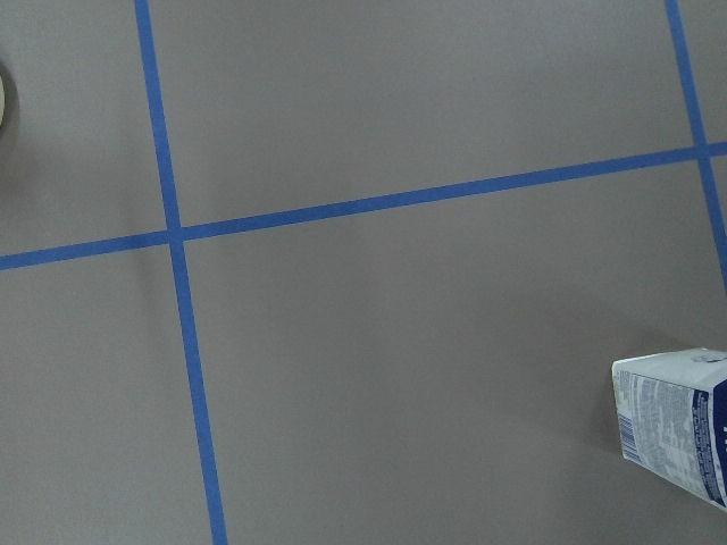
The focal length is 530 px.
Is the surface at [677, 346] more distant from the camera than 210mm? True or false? true
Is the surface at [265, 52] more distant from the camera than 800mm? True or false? false
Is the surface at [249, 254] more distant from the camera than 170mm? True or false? true
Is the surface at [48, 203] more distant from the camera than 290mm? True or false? true
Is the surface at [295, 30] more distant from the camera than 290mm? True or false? true
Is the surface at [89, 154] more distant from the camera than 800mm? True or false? false
